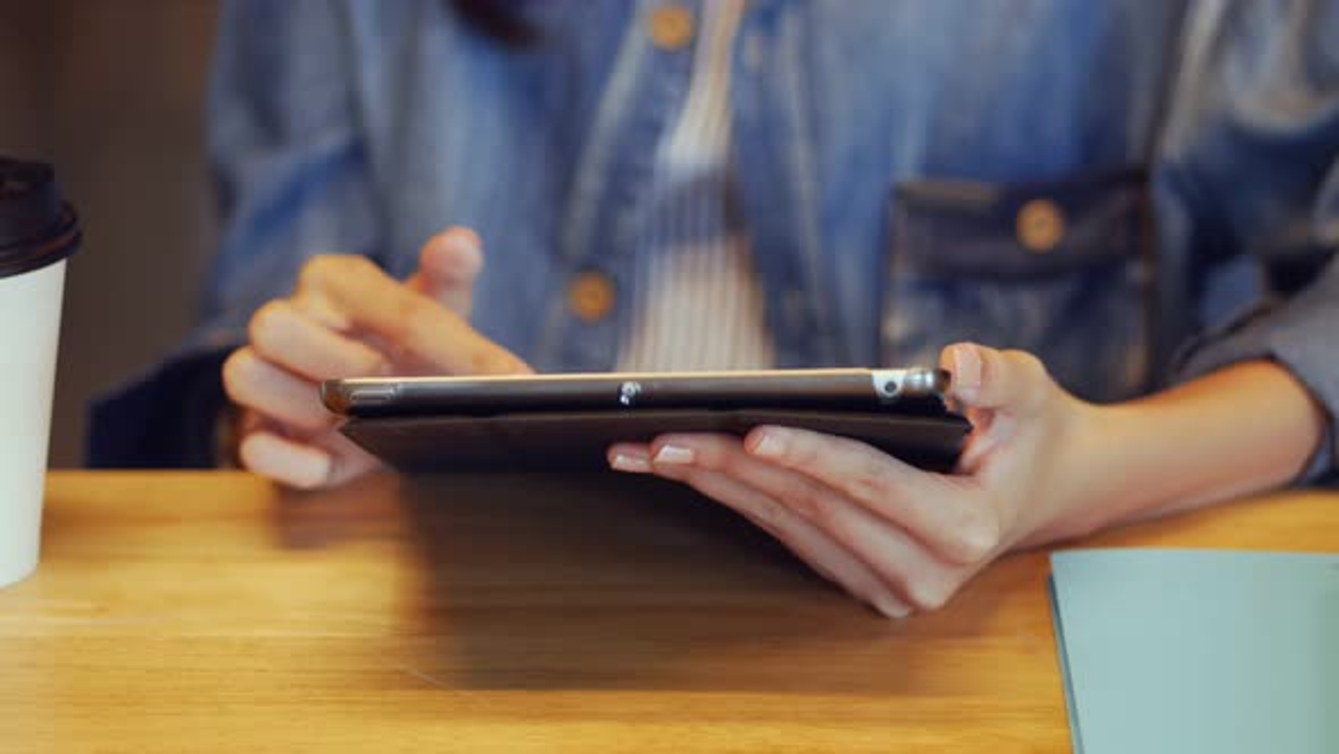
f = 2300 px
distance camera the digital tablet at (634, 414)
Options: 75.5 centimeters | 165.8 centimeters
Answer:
75.5 centimeters
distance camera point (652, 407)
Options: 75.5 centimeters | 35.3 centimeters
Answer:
75.5 centimeters
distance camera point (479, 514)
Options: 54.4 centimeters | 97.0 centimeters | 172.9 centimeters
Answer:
97.0 centimeters
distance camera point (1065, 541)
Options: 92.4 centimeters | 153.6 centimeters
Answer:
92.4 centimeters
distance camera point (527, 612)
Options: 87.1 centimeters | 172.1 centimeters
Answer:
87.1 centimeters
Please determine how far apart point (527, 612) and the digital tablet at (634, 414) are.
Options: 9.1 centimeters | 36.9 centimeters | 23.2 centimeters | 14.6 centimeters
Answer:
14.6 centimeters
